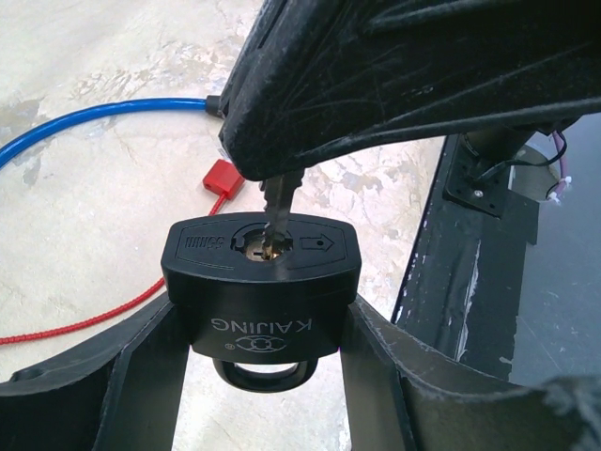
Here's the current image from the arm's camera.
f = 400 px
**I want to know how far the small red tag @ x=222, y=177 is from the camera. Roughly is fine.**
40 cm

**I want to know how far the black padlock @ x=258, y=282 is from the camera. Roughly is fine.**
11 cm

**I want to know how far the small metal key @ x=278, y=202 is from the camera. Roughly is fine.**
10 cm

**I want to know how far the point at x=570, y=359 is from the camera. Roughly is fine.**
38 cm

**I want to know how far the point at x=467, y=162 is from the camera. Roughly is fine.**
49 cm

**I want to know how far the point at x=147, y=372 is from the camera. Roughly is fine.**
9 cm

